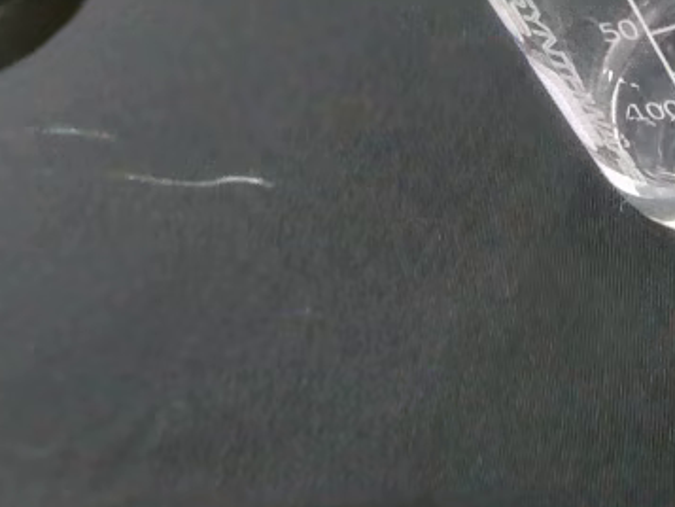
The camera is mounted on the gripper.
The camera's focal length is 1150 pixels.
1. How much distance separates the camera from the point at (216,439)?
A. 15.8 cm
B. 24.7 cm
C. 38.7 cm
B.
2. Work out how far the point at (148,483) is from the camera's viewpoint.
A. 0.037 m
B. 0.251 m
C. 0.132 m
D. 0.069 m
B.
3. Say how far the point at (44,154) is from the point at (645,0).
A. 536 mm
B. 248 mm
B.
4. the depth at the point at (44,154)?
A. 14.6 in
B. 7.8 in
A.
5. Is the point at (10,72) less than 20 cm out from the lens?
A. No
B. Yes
A.
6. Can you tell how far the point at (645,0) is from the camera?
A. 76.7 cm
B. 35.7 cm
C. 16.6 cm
C.
